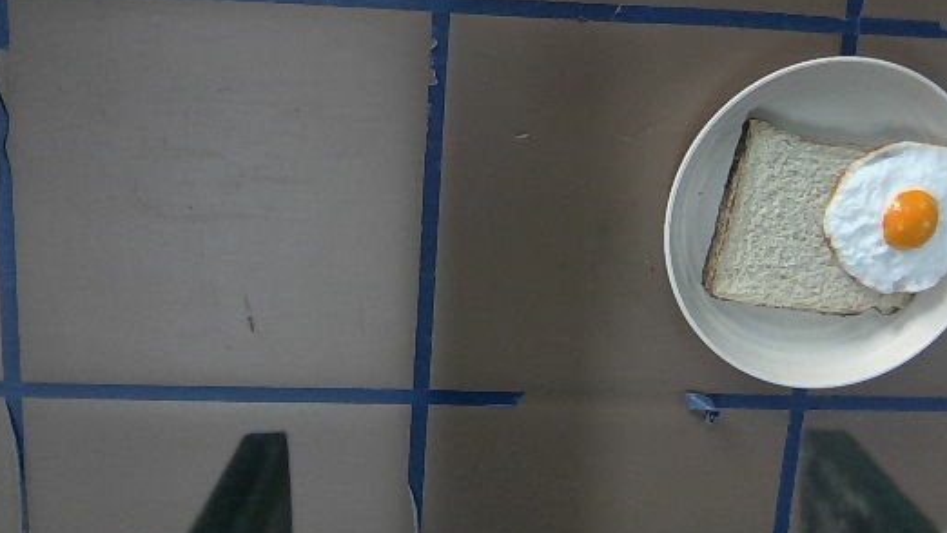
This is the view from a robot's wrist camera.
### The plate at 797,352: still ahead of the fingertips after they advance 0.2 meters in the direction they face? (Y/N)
Y

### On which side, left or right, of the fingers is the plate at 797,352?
right

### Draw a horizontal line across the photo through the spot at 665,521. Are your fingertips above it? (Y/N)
Y

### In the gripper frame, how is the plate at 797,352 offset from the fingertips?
right by 0.183 meters, down by 0.105 meters, forward by 0.346 meters

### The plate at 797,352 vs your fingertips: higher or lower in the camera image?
higher

